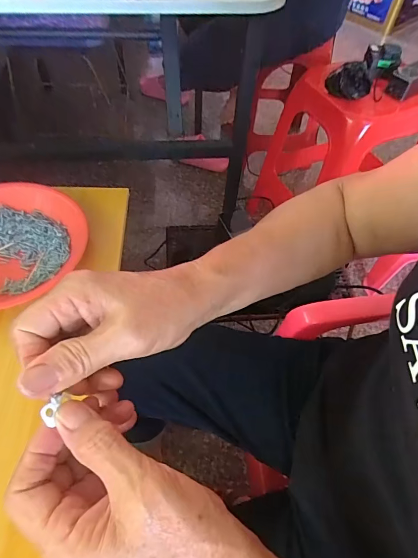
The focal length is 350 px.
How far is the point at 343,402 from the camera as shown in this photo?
14.94 inches

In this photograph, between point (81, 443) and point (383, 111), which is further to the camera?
point (383, 111)

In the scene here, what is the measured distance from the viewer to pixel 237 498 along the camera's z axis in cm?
68.8

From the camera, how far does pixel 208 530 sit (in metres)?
0.17

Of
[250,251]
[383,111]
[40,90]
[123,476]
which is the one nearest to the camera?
[123,476]

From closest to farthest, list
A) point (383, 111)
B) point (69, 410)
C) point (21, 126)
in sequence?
point (69, 410), point (383, 111), point (21, 126)

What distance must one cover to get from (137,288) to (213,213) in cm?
109.6

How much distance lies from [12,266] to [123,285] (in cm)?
28.1

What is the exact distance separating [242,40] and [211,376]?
3.241ft

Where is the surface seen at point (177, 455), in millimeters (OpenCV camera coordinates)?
(-73, 413, 787)

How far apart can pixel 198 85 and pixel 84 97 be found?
0.68 metres

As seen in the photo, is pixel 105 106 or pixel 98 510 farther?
pixel 105 106

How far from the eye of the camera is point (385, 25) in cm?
210.3

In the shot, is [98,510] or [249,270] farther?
[249,270]

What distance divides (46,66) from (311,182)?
1192 mm

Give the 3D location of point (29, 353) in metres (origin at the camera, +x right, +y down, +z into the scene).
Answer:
(-0.101, 0.043, 0.197)

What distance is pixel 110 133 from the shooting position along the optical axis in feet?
5.51

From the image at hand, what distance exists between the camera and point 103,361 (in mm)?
198

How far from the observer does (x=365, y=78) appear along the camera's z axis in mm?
817

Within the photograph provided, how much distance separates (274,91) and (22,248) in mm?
1393

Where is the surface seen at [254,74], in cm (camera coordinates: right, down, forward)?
(14.7, -64.4, 118.2)

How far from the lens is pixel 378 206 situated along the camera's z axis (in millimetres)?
308

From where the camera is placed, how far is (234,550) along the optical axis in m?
0.17
